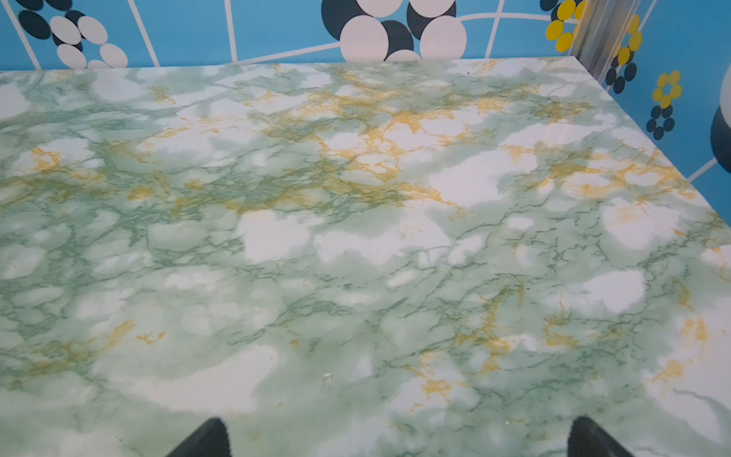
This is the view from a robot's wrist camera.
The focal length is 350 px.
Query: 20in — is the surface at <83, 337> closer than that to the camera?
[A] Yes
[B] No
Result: A
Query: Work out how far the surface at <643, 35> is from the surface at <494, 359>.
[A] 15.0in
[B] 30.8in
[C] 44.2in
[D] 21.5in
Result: A
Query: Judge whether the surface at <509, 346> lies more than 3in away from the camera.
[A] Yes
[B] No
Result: A
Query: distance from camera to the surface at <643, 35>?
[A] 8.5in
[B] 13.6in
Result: B
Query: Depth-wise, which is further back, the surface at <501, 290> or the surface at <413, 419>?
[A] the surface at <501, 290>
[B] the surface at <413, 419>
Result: A
